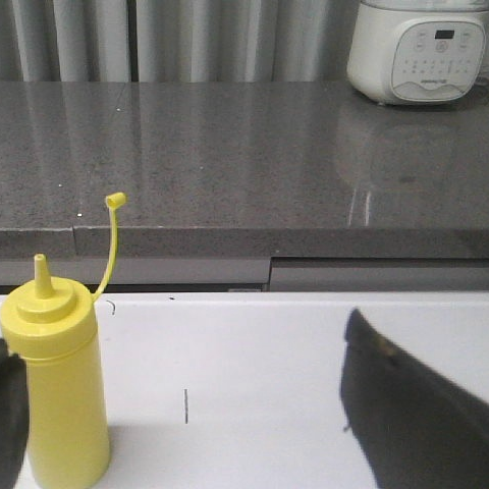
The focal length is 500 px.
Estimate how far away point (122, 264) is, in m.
0.595
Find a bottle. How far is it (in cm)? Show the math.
Position in the image: (49, 326)
Edges: (4, 335), (98, 341)
Size in the image = sqrt((98 - 4)^2 + (341 - 335)^2) = 94 px
Real size: about 6.2 cm
Depth = focal length * real size / size in the image = 500 * 6.2 / 94 = 33.0 cm
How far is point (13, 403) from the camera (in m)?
0.108
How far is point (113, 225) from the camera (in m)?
0.369
